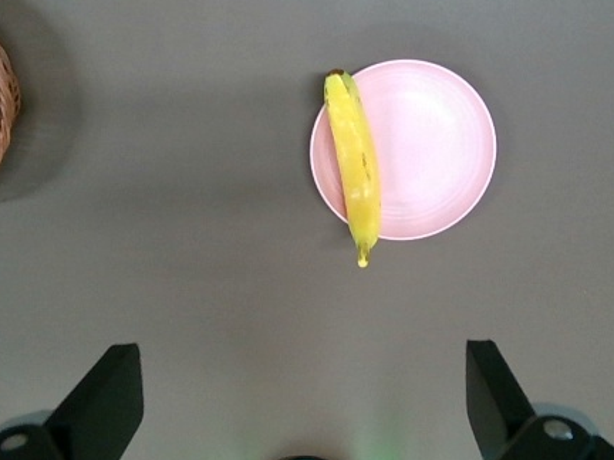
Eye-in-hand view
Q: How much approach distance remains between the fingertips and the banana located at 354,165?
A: 0.39 m
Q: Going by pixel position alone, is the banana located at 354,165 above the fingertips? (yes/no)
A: yes
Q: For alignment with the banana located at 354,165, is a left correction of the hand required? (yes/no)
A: no
